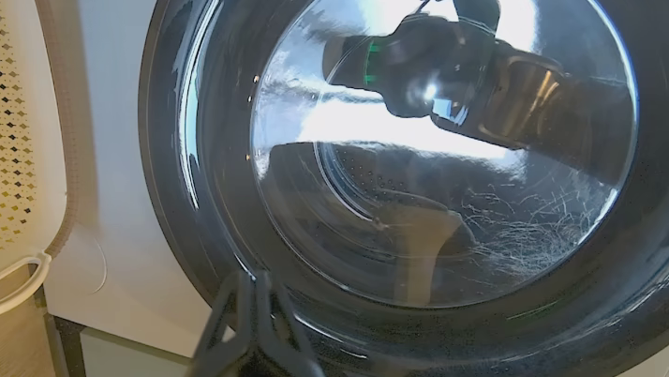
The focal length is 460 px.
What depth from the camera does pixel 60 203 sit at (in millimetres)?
434

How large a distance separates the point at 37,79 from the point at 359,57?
30.1 centimetres

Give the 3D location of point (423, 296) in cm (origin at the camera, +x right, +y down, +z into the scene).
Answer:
(8.0, 10.0, 43.9)

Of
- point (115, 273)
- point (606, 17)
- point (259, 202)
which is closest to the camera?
point (606, 17)

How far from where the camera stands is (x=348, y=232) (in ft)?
1.48

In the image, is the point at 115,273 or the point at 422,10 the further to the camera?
the point at 115,273

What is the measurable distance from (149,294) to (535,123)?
17.12 inches

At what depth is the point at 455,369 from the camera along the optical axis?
43.1 centimetres

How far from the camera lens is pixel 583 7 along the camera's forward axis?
373 mm

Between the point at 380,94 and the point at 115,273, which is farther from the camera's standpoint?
the point at 115,273

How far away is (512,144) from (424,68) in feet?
0.31

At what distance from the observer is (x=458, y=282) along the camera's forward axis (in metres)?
0.43

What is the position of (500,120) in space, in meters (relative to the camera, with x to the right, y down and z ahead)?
(0.133, -0.054, 0.409)

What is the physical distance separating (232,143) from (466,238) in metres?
0.23

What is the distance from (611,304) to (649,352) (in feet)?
0.15

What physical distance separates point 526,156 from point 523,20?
0.346 feet

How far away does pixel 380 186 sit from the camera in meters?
0.44

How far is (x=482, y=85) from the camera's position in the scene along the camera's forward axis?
15.89 inches

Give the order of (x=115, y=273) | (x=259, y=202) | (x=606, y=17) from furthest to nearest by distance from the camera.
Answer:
(x=115, y=273)
(x=259, y=202)
(x=606, y=17)

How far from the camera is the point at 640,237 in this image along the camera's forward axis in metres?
0.39

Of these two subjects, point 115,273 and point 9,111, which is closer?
point 9,111

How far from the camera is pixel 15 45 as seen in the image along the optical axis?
0.39 m

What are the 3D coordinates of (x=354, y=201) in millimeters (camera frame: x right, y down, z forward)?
(18, 13, 446)
